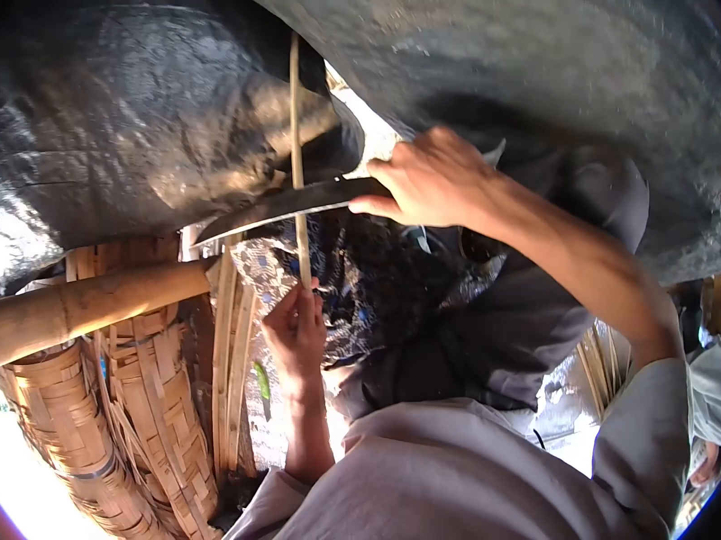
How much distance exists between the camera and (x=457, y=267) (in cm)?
49.3

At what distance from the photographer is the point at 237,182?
1.432 ft

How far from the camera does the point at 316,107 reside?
1.323 feet

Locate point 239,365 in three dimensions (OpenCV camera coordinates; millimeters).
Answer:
(-295, 237, 601)

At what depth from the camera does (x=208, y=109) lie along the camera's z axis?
0.897 feet

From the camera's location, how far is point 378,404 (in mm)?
383

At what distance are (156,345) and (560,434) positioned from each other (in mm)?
1006

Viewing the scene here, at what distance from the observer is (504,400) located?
341mm

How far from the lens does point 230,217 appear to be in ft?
1.080

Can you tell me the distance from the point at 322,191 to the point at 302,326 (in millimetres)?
148

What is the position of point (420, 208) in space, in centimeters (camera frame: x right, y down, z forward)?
(5.2, -5.3, 23.2)

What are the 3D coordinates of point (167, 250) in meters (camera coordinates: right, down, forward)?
(-0.456, -0.041, 0.539)

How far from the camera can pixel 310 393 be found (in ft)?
0.903

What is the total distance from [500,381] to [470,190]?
0.283 meters

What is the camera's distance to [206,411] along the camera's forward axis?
2.271 feet
